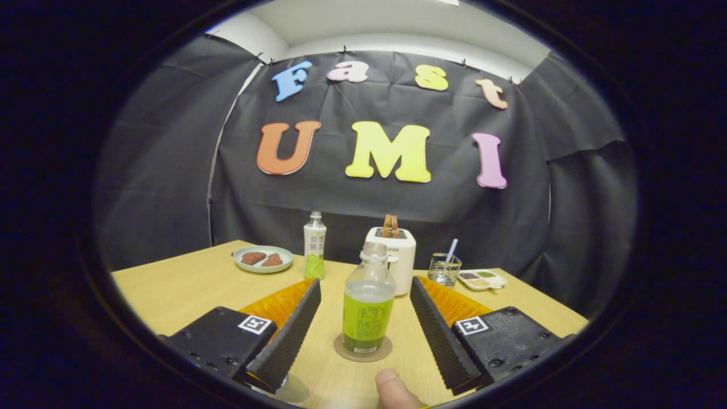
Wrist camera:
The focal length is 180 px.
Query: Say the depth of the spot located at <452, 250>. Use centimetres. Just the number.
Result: 50.0
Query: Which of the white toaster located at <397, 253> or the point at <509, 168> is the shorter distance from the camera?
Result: white toaster located at <397, 253>
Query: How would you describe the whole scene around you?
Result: I am at a light wooden table holding two bottles, a white toaster, a plate of food, a dark-patterned cup and a small divided dish. Black sheeting hangs behind the table, with colourful letters spelling "Fast UMI" on it. A fingertip shows at the bottom of my view.
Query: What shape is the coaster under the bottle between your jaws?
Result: The coaster is round.
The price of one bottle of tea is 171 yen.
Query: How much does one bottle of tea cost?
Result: One bottle of tea costs 171 yen.
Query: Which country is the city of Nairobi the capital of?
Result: Nairobi is the capital of Kenya.
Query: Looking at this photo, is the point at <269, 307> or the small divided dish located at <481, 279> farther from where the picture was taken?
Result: small divided dish located at <481, 279>
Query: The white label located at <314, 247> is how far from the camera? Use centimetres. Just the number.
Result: 45.1
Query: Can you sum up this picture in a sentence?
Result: My gripper is open around a bottle with a green label on a wooden table, with a toaster and other tableware behind it.
